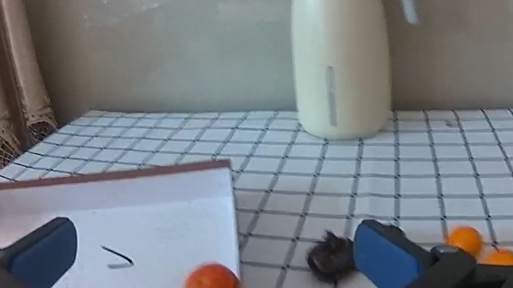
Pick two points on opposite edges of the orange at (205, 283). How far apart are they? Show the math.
Real span ~ 4.0 cm
Endpoints: (184, 287), (238, 279)
Span in the image = sqrt((238 - 184)**2 + (287 - 279)**2) = 55 px
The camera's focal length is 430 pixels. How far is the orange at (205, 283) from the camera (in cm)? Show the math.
Distance = focal length * real span / span in the image = 430 * 4.0 / 55 = 31.3 cm
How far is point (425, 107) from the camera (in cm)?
60.3
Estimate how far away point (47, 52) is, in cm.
82.3
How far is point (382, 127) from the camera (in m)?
0.553
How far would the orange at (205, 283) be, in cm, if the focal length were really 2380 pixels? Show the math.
Distance = focal length * real span / span in the image = 2380 * 4.0 / 55 = 173.1 cm
